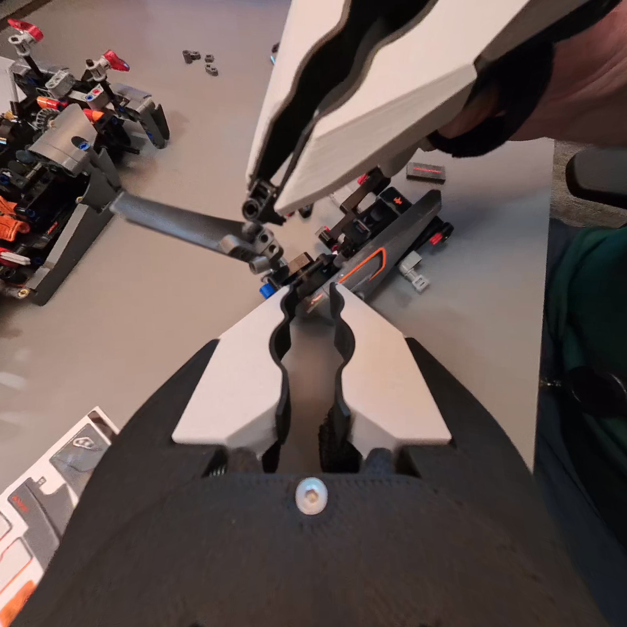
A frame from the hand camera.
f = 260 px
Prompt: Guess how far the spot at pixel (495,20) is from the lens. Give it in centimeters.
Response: 7 centimeters.

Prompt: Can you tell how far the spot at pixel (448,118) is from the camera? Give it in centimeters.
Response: 8 centimeters.

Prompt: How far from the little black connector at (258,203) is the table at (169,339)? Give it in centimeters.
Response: 12 centimeters.

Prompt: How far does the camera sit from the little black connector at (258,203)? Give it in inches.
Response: 3 inches.

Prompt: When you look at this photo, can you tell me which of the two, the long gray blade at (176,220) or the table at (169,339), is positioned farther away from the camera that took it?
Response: The table.

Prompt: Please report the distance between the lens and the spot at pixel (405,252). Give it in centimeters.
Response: 18 centimeters.

